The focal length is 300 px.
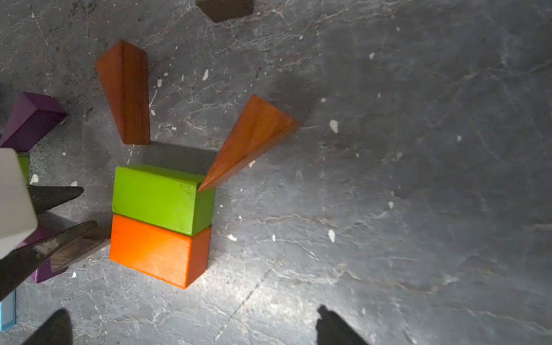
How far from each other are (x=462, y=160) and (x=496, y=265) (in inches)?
1.83

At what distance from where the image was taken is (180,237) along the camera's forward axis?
17.2cm

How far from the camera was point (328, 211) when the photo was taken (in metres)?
0.18

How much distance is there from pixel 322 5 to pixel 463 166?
0.10m

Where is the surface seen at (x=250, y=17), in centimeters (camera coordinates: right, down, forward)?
(-1.7, -9.1, 18.7)

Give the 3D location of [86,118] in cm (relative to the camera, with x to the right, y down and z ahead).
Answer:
(-15.6, -4.1, 21.8)

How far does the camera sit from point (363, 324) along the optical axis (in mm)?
186

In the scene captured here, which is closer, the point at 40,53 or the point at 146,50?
the point at 146,50

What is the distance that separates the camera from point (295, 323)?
0.19m

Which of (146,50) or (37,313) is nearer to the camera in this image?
(146,50)

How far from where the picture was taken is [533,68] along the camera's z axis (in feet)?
0.54

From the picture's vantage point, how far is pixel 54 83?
224 mm

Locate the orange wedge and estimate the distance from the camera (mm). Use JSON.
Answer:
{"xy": [251, 141], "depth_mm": 160}

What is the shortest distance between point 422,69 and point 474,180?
5.5 centimetres

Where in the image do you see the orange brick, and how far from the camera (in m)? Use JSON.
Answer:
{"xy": [157, 249], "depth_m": 0.176}

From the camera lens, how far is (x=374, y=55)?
0.573 ft

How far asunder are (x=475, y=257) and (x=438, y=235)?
0.02 meters

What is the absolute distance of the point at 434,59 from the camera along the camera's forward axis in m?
0.17

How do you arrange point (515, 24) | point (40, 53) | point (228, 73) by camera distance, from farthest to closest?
point (40, 53), point (228, 73), point (515, 24)
